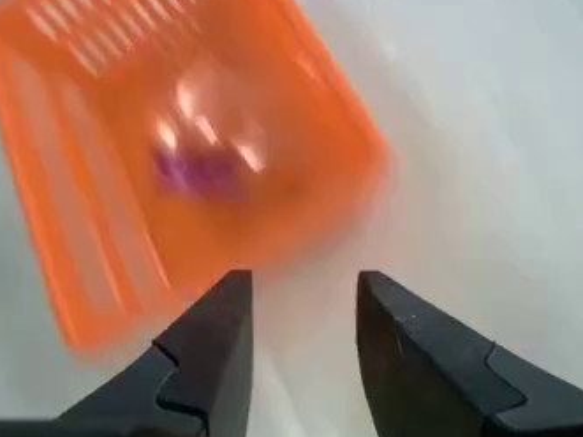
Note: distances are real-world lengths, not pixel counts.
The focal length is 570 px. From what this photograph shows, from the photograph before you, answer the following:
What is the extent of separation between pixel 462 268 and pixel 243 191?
3.45 inches

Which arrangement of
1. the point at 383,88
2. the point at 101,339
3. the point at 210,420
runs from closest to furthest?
the point at 210,420
the point at 101,339
the point at 383,88

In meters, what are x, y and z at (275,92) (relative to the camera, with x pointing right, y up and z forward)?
(-0.007, 0.052, 0.235)

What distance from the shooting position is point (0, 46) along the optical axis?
0.229 m

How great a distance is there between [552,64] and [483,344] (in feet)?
0.523

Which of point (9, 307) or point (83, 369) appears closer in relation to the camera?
point (83, 369)

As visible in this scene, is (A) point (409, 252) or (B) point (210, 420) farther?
(A) point (409, 252)

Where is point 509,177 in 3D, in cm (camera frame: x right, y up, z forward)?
(7.4, 1.4, 20.0)

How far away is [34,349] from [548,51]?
24.0 centimetres

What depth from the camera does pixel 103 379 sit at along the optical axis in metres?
0.235

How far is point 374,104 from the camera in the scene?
224 millimetres

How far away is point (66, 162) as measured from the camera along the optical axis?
0.219 metres

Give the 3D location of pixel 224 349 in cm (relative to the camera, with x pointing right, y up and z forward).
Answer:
(-0.9, -1.7, 7.3)

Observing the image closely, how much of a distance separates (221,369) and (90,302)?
0.430ft

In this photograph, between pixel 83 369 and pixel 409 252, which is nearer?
pixel 409 252

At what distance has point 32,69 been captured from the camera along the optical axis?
23.9 centimetres

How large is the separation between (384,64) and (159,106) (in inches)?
3.97

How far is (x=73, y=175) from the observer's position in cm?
21.9

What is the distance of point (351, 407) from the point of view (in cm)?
19.9

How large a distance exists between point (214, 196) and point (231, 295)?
14.4 cm

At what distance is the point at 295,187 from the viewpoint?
0.222m

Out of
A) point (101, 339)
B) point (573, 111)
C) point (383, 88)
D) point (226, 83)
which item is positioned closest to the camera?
point (101, 339)

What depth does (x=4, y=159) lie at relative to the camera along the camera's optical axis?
0.286m
